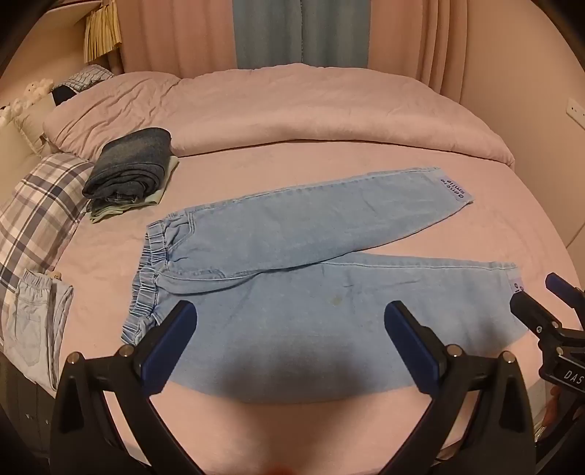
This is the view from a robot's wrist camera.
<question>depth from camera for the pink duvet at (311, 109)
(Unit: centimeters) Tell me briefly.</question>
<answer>Looks like 48.0 centimetres.</answer>
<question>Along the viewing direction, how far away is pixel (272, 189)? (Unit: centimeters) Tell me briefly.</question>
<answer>Somewhere near 40.2 centimetres.</answer>
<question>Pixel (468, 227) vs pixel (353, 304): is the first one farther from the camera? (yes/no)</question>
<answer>yes</answer>
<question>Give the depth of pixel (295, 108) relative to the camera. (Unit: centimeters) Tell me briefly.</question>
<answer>Roughly 48.0 centimetres.</answer>
